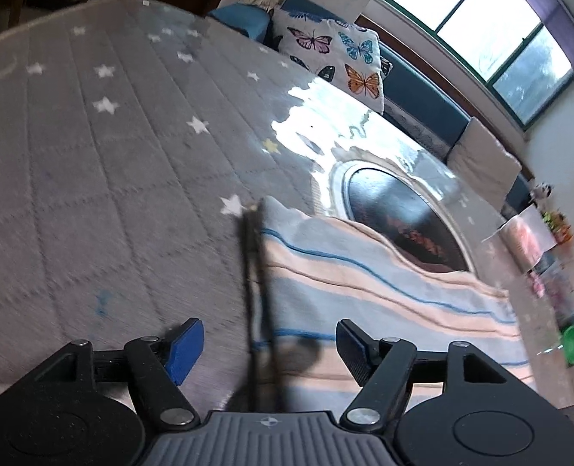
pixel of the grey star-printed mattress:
(53, 169)
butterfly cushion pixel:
(336, 57)
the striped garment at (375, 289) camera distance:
25 centimeters
